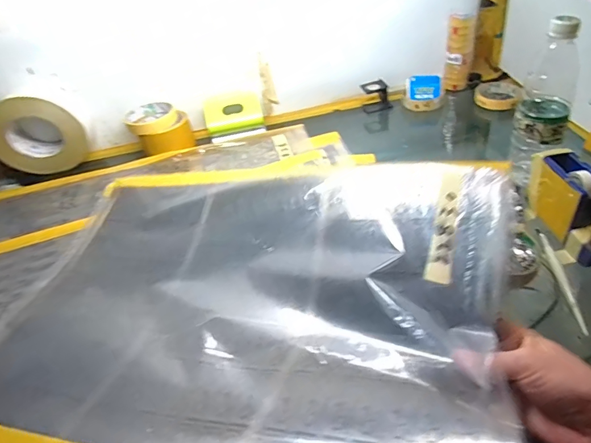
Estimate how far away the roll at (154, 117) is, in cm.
72.5
